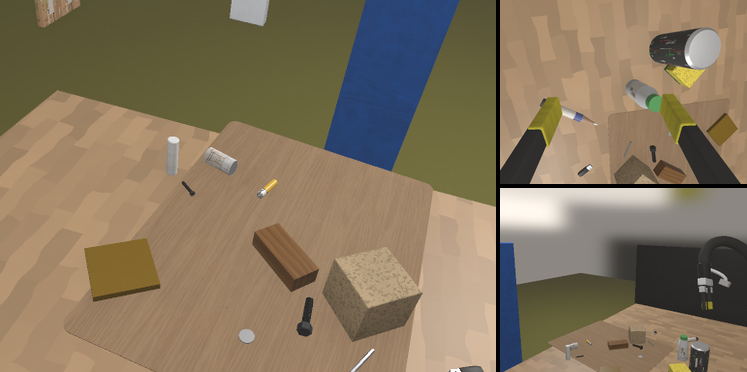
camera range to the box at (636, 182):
35.3 centimetres
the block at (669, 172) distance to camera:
43.9 centimetres
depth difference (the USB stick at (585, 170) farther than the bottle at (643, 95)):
9.9 centimetres
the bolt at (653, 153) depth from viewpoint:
41.6 centimetres
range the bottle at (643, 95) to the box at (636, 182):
21.8 centimetres
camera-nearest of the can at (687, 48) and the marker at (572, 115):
The can
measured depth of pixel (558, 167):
35.3 centimetres
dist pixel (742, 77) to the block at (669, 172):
34.4 centimetres
